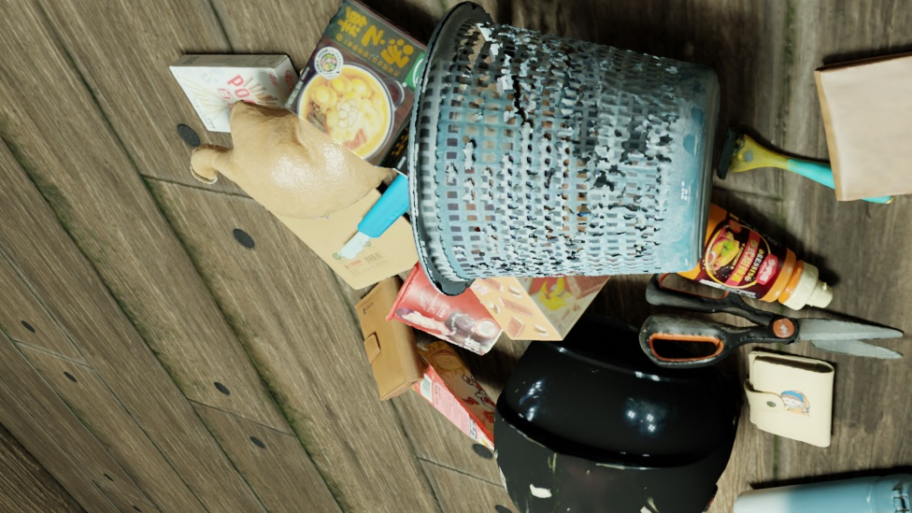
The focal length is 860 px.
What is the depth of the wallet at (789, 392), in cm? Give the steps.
Edge pixels: (789, 354), (789, 439)
True size parallel to the image plane: about 8.4 cm
Apparent size = 439 - 354 = 85 px
Depth = focal length * true size / apparent size = 860 * 8.4 / 85 = 85.0 cm
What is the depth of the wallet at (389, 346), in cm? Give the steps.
Edge pixels: (373, 286), (403, 392)
True size parallel to the image plane: about 13.6 cm
Apparent size = sqrt((403 - 373)^2 + (392 - 286)^2) = 110 px
Depth = focal length * true size / apparent size = 860 * 13.6 / 110 = 106.3 cm
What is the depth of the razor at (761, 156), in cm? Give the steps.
Edge pixels: (717, 168), (892, 196)
True size parallel to the image plane: about 13.6 cm
Apparent size = sqrt((892 - 717)^2 + (196 - 168)^2) = 177 px
Depth = focal length * true size / apparent size = 860 * 13.6 / 177 = 66.1 cm
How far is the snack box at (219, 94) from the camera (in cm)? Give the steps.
Edge pixels: (171, 72), (297, 72)
True size parallel to the image plane: about 13.4 cm
Apparent size = 297 - 171 = 126 px
Depth = focal length * true size / apparent size = 860 * 13.4 / 126 = 91.5 cm
